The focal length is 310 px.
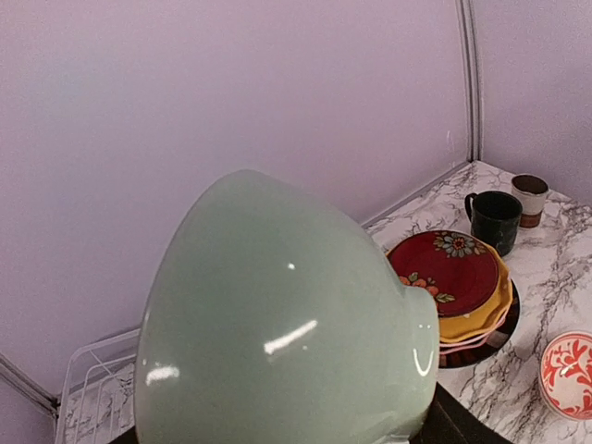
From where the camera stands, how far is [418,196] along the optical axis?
0.67 m

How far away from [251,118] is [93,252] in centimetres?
32.0

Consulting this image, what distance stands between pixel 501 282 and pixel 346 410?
403 millimetres

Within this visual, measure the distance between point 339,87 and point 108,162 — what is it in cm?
39.0

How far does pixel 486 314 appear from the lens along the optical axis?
0.34 m

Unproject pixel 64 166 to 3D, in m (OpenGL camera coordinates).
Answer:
(-0.330, 0.086, -0.342)

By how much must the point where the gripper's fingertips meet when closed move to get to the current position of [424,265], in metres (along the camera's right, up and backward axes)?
(0.174, 0.001, -0.330)

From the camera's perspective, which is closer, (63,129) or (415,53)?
(63,129)

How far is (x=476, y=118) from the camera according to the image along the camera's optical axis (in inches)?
27.38

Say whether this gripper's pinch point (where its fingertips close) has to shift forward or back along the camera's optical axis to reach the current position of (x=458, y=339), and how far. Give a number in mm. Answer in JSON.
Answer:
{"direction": "forward", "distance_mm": 220}

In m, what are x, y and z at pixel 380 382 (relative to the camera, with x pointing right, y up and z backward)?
(0.018, -0.036, -0.065)

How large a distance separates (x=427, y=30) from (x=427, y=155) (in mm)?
291

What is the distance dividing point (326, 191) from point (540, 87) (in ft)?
1.79

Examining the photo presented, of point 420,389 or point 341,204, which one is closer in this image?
point 420,389

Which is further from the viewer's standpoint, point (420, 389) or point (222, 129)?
point (222, 129)

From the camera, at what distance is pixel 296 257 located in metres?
0.07

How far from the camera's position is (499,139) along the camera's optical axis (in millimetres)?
680

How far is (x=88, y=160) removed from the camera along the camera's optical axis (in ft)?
1.17

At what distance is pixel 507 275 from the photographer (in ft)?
1.18

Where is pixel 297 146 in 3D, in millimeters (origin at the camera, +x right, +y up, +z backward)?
(-7, 136, -509)

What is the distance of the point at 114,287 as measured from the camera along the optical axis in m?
0.44

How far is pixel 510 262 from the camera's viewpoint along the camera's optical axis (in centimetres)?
45.0

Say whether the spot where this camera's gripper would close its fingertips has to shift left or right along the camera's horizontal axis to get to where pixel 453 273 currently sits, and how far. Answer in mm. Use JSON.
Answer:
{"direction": "right", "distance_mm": 210}

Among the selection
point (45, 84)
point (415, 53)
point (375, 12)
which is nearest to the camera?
point (45, 84)

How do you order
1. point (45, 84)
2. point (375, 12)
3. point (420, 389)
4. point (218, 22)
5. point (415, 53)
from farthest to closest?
point (415, 53) > point (375, 12) > point (218, 22) > point (45, 84) > point (420, 389)

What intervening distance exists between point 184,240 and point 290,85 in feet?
1.50

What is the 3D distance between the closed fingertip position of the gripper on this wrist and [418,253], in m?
0.39
